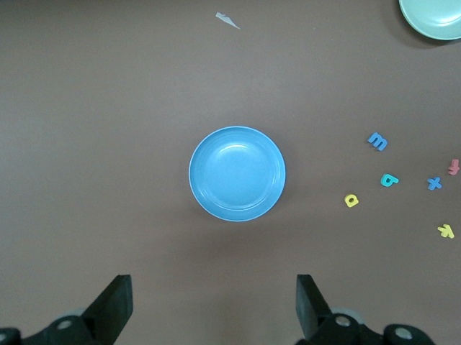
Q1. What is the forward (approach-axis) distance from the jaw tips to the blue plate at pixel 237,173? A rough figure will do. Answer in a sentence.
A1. Looking down the gripper's axis, the fingertips are behind the blue plate at pixel 237,173 by 43 cm.

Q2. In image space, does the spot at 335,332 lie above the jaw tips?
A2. No.

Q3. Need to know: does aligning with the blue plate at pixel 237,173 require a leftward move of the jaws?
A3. no

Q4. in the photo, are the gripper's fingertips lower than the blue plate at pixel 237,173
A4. Yes.

